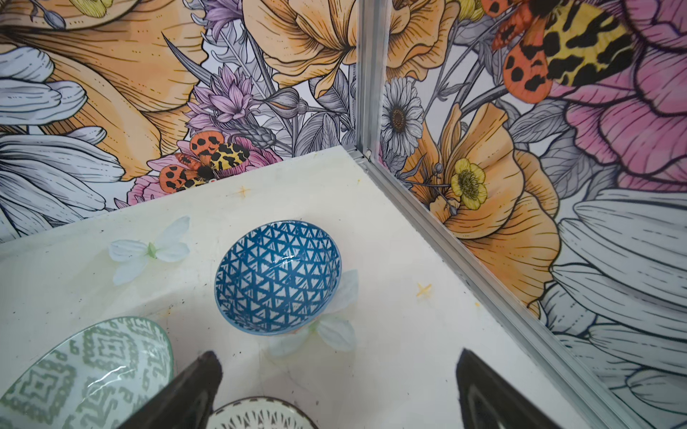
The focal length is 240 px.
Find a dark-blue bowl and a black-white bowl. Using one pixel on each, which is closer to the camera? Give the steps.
Dark-blue bowl: at (277, 277), depth ≈ 27.2 cm
Black-white bowl: at (260, 414), depth ≈ 16.1 cm
Depths: 16.1 < 27.2
Closer: black-white bowl
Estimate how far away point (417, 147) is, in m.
0.404
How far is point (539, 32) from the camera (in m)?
0.209
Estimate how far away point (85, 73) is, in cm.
29.6
